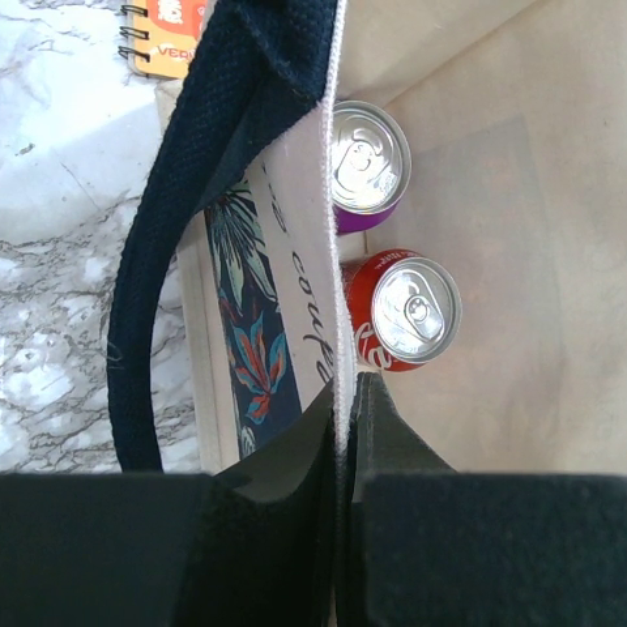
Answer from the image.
Input: my fingertips and the orange spiral notebook near 161,29: how far apart?
Output: 0.270 meters
Input: Would a 0.05 meters advance of the TCP along its approach vector fall short of the can near 402,297?
Output: yes
Input: Tell me which way, left or right, the TCP should go for the canvas bag near 562,195.
Output: right
Input: find the forward offset of the canvas bag near 562,195 from the fingertips along the approach axis
Output: 0.122 meters
Input: Which way is the can near 402,297, left or right of the gripper jaws?
Output: right
